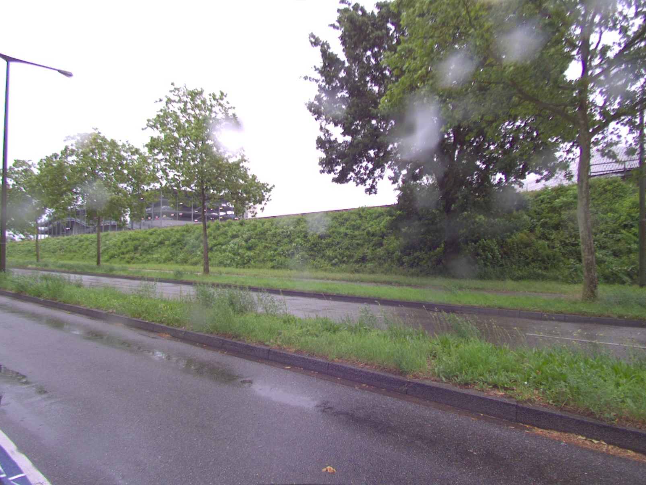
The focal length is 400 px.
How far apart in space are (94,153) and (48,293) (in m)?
24.5

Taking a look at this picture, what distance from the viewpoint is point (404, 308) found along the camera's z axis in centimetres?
1258

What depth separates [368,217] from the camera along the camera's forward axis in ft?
119

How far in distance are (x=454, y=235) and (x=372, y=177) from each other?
6.11m

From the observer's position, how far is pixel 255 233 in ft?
140

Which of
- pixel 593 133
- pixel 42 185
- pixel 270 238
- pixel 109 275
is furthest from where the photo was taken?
pixel 270 238

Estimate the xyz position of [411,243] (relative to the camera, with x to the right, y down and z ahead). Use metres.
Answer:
(5.86, 0.10, 27.03)

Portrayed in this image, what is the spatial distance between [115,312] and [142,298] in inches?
86.2

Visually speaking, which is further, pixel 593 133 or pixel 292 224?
pixel 292 224

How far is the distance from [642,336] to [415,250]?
19.4 m

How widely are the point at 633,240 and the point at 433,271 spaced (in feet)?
32.9

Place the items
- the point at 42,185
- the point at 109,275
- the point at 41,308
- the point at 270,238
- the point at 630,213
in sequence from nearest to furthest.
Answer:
the point at 41,308
the point at 630,213
the point at 109,275
the point at 42,185
the point at 270,238

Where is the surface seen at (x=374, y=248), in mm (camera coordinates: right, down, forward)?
(3974, 449, 31257)

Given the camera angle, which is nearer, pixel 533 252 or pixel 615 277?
pixel 615 277

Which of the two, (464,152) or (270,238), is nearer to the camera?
(464,152)

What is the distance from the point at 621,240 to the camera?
71.3 feet

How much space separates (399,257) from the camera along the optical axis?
92.8 feet

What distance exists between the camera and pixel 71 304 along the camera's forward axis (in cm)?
969

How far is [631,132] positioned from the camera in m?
13.8

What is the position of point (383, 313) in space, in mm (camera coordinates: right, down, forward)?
(1668, 1887, 11229)

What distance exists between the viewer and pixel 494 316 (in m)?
11.1

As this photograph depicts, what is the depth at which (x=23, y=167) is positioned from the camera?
4134cm

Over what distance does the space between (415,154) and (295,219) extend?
24357mm
